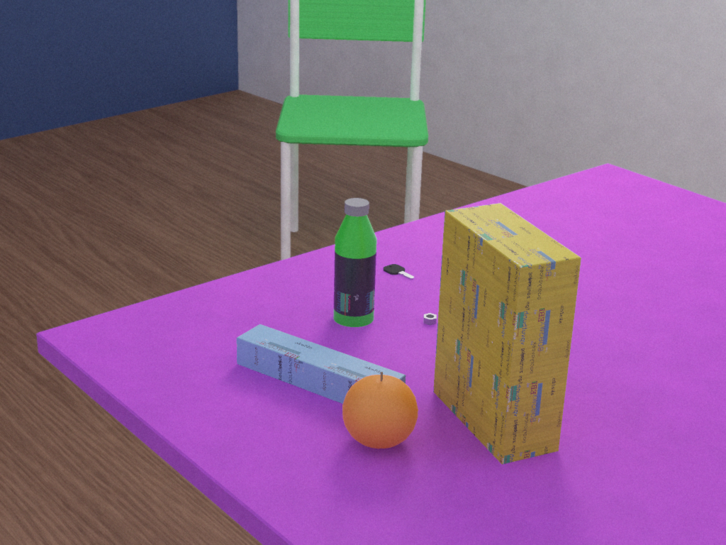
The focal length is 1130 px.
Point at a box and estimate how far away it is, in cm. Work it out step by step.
Location: (304, 362)
Opposite edges: (310, 391), (325, 347)
Size in the image = √((325 − 310)² + (391 − 347)²) = 46 px
Actual size ≈ 5.5 cm
Distance from the camera = focal length × actual size ÷ size in the image = 1130 × 5.5 ÷ 46 = 135.1 cm
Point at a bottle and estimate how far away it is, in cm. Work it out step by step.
Location: (354, 267)
Opposite edges: (353, 326), (356, 198)
Size in the image = √((356 − 353)² + (326 − 198)²) = 128 px
Actual size ≈ 16.6 cm
Distance from the camera = focal length × actual size ÷ size in the image = 1130 × 16.6 ÷ 128 = 146.5 cm
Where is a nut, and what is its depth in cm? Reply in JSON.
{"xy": [429, 318], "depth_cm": 145.1}
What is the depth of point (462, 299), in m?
1.197
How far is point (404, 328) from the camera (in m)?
1.444
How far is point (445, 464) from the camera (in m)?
1.167
